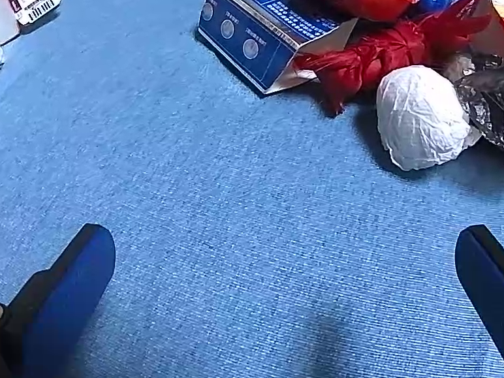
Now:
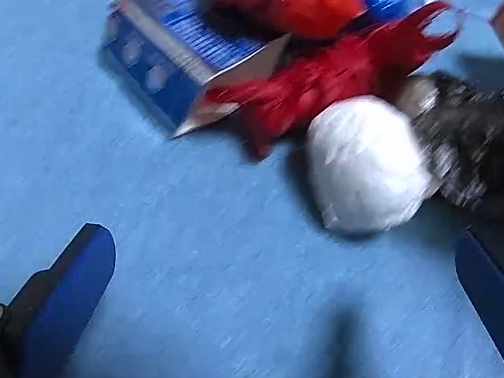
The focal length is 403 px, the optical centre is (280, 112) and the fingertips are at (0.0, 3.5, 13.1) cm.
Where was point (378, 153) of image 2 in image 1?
[431, 104]
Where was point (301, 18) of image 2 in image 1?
[370, 3]
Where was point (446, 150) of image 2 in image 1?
[484, 105]
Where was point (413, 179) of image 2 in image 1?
[458, 125]
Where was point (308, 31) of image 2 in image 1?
[374, 15]
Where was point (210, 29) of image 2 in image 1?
[293, 12]
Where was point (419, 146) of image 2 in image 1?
[462, 102]
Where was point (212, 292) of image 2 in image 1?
[293, 218]
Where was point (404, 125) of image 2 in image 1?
[449, 86]
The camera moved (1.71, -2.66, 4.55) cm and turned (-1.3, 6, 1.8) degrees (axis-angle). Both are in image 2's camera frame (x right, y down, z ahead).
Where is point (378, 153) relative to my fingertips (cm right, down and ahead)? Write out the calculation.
Same point in image 1: (431, 104)
Lens distortion: small
With the camera's turn undone = (431, 104) rotated by (1.3, -6, -1.8) degrees = (384, 91)
Parallax in y = 91 - 153 = -62 px
Pixels from centre = 91 - 112 = -21 px
Depth = (focal length * move down - pixels from centre * move ahead) / parallax = (403 * (-2.66) - (-21) * 4.55) / (-62) = (-1071.98 - (-95.55)) / (-62) = -976.43 / (-62) = 15.7 cm
Right of the camera = (x - centre x) * depth / focal length = (378 - 280) * 15.7 / 403 = 3.8 cm
Down from the camera = (y - centre y) * depth / focal length = (153 - 112) * 15.7 / 403 = 1.6 cm
Offset = (right, down, depth) - fingertips = (3.8, 1.6, 15.7) - (0.0, 3.5, 13.1) = (3.8, -1.9, 2.6) cm
Would closing now pinch that exact spot? no
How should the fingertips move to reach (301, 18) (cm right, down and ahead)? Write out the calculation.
Same point in image 1: (370, 3)
Lens distortion: too large to triangulate
Estimated depth ≈ 18.3 cm
Right of the camera = (x - centre x) * depth / focal length = (301 - 280) * 18.3 / 403 = 1.0 cm
Down from the camera = (y - centre y) * depth / focal length = (18 - 112) * 18.3 / 403 = -4.3 cm
Offset = (right, down, depth) - fingertips = (1.0, -4.3, 18.3) - (0.0, 3.5, 13.1) = (1.0, -7.8, 5.2) cm
Would closing now pinch that exact spot? no
